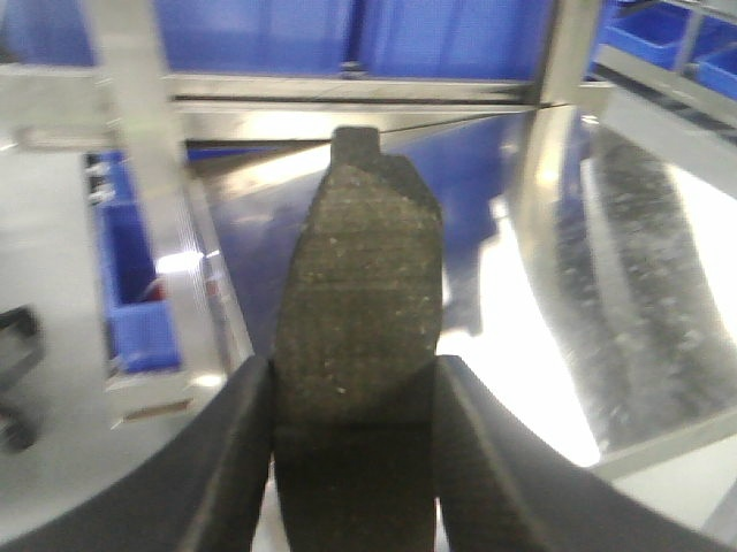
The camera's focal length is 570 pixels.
Q1. Find the distance between the spot at pixel [658, 406] and the camera. (in cm) Answer in JSON.
A1. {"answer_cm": 43.9}

Q2. Pick the nearer of the spot at pixel [260, 66] and the spot at pixel [234, 507]. Answer in JSON.
A2. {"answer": "spot at pixel [234, 507]"}

Q3. Work out how far the spot at pixel [288, 386] is from the camera's viewpoint. (in cm) Answer in JSON.
A3. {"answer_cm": 11.4}

